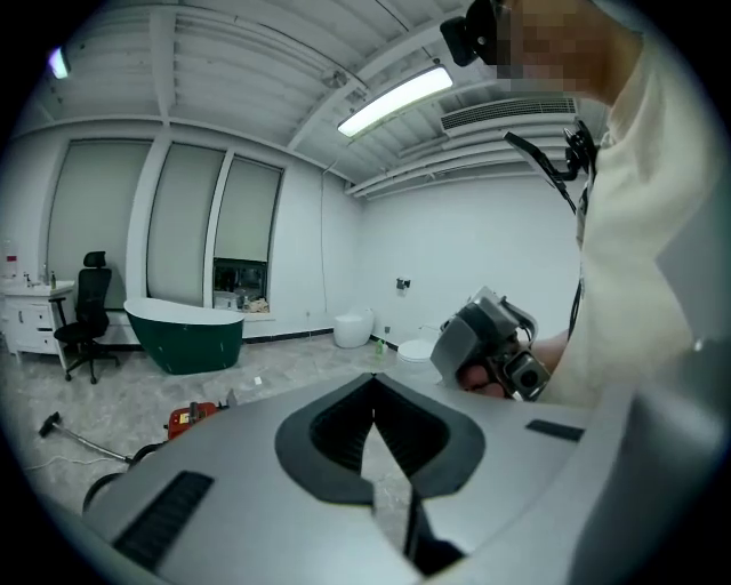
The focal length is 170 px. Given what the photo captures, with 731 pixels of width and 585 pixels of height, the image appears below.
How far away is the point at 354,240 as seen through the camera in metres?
3.054

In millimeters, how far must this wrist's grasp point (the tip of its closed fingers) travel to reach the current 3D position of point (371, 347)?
2608

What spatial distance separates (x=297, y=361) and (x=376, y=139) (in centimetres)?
297.8

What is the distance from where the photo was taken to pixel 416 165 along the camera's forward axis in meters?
1.811

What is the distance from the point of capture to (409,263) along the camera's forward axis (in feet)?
7.894

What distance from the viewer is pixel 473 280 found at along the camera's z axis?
1.811 m

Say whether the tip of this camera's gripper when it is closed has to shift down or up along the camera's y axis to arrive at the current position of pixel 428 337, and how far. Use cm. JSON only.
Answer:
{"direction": "down", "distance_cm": 46.1}

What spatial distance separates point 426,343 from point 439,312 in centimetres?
49.4

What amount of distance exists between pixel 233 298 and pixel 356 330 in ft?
5.970

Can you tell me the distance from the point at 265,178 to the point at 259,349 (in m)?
2.391

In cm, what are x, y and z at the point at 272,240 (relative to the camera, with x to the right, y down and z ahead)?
(-136.8, -72.5, 219.1)

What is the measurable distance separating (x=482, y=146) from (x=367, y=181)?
1679 millimetres

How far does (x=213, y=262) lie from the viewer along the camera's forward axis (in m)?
1.729

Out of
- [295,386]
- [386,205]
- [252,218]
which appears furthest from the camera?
[386,205]

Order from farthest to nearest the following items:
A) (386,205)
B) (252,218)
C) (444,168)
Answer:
(386,205) → (252,218) → (444,168)

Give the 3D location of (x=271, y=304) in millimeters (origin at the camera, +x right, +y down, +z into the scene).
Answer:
(-1387, 175, 2241)

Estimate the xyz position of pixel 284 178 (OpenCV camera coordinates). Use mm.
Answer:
(-1218, -1628, 2079)

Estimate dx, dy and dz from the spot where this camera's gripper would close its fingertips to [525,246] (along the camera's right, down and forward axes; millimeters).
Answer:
(1612, -531, 1300)

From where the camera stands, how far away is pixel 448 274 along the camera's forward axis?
201.9cm

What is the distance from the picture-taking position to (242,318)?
5.262 feet

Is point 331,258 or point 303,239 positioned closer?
point 303,239

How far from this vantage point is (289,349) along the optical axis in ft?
7.075

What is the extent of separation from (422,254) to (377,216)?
1120 millimetres

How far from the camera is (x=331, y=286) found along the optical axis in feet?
9.444

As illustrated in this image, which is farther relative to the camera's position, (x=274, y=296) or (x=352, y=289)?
(x=352, y=289)

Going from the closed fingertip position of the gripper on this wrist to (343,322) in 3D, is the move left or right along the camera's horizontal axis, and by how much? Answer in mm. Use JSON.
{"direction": "left", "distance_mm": 384}

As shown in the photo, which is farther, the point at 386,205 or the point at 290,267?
the point at 386,205
